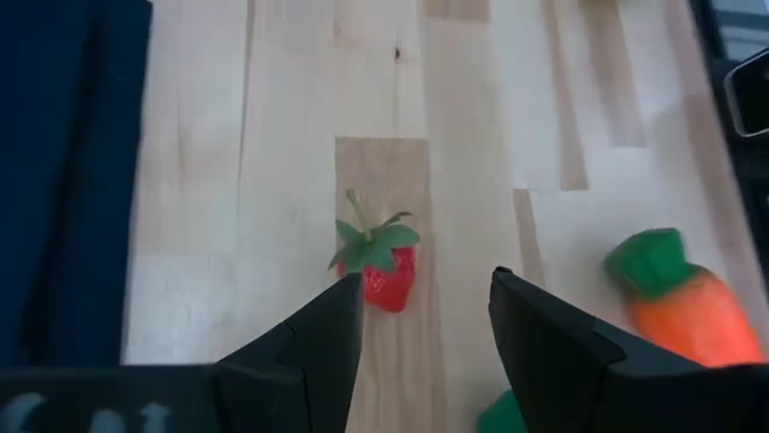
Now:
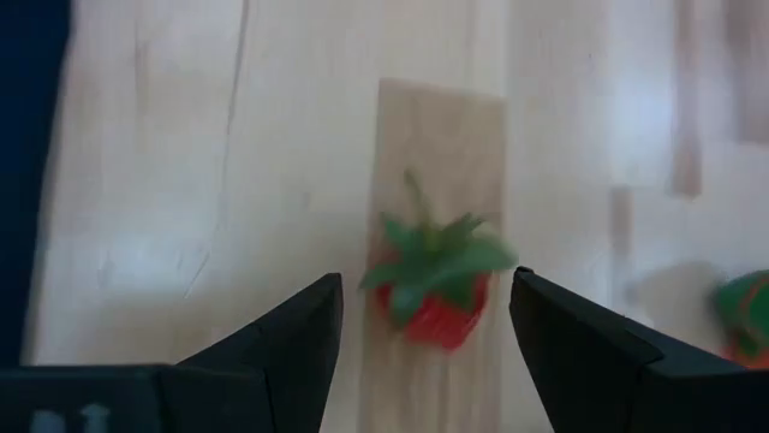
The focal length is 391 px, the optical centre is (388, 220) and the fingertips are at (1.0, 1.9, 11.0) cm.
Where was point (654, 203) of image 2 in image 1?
[550, 198]
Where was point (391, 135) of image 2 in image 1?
[346, 171]
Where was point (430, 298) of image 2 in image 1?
[374, 273]
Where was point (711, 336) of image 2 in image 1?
[609, 292]
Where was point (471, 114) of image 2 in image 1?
[402, 152]
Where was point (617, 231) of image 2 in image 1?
[521, 220]
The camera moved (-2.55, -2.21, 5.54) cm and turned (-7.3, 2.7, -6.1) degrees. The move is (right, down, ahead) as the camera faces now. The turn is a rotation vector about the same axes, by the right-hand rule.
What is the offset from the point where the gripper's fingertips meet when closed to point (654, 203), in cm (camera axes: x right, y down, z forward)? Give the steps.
Same point in image 1: (550, 198)
Lens distortion: small
With the camera's turn undone = (550, 198) rotated by (7.3, -2.7, 6.1) degrees = (535, 165)
Parallax in x = 535 - 654 = -119 px
Pixels from centre = 535 - 388 = 147 px
Depth = (focal length * move right - pixels from centre * move ahead) / parallax = (391 * (-2.55) - 147 * 5.54) / (-119) = (-997.05 - 814.38) / (-119) = -1811.43 / (-119) = 15.2 cm
Right of the camera ~ 10.5 cm
Down from the camera ~ -0.7 cm
Offset = (right, down, depth) - fingertips = (10.5, -0.7, 15.2) - (1.0, 1.9, 11.0) = (9.5, -2.6, 4.2) cm
Would closing now pinch that exact spot? no
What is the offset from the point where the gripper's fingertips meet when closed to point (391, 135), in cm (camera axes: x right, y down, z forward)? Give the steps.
Same point in image 1: (346, 171)
Lens distortion: small
With the camera's turn undone = (346, 171) rotated by (7.3, -2.7, 6.1) degrees = (334, 114)
Parallax in x = 334 - 391 = -57 px
Pixels from centre = 334 - 388 = -54 px
Depth = (focal length * move right - pixels from centre * move ahead) / parallax = (391 * (-2.55) - (-54) * 5.54) / (-57) = (-997.05 - (-299.16)) / (-57) = -697.89 / (-57) = 12.2 cm
Right of the camera = (x - centre x) * depth / focal length = (391 - 388) * 12.2 / 391 = 0.1 cm
Down from the camera = (y - centre y) * depth / focal length = (135 - 220) * 12.2 / 391 = -2.7 cm
Offset = (right, down, depth) - fingertips = (0.1, -2.7, 12.2) - (1.0, 1.9, 11.0) = (-0.9, -4.6, 1.2) cm
Would closing now pinch that exact spot? no
